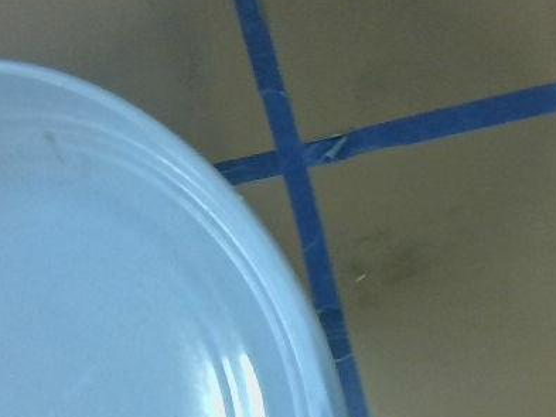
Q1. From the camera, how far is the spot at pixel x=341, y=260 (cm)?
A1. 25.6 cm

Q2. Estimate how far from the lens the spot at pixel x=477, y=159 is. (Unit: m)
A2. 0.236 m

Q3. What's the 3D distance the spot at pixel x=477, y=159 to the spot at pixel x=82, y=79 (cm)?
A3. 15.5 cm

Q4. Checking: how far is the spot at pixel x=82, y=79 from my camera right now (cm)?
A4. 26.3 cm

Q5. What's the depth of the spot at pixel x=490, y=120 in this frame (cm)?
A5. 23.3 cm

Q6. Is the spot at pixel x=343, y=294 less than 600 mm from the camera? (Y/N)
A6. Y

